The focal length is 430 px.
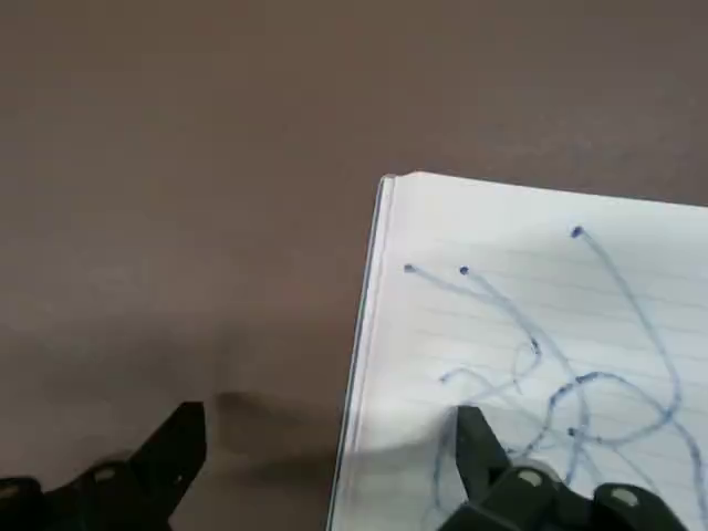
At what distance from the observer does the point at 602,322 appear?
0.142m

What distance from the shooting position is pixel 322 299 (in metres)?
0.154

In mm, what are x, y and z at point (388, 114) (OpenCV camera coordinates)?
(12, -56, 153)

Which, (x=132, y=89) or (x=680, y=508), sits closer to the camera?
(x=680, y=508)

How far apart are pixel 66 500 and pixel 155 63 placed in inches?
5.69

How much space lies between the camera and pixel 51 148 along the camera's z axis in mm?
161

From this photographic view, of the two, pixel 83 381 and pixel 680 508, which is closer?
pixel 680 508

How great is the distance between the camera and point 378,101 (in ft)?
0.502

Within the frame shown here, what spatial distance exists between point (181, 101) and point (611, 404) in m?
0.185

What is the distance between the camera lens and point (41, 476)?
16.2cm

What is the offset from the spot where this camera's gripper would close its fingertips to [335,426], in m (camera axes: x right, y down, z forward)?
(0.001, 0.005, -0.003)

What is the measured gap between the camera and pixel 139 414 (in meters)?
0.158

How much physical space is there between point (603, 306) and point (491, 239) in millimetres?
43

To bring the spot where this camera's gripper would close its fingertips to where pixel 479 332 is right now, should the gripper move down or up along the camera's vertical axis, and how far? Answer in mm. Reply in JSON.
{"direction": "up", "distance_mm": 30}

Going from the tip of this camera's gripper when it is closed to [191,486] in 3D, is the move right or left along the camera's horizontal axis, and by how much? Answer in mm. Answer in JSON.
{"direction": "left", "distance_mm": 52}

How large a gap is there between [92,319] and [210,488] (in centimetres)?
7.7

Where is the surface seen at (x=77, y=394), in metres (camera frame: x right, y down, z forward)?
(-0.104, 0.046, 0.159)

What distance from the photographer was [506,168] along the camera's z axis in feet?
0.489

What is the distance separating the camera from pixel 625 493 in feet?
0.292

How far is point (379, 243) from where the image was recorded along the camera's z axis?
151 mm

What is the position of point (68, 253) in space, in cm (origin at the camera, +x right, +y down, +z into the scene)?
(-10.9, -0.7, 16.0)

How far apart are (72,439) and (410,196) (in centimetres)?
15.4

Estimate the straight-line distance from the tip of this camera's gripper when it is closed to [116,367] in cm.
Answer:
8.2

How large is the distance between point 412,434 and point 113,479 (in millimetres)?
92

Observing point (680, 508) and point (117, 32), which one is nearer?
point (680, 508)
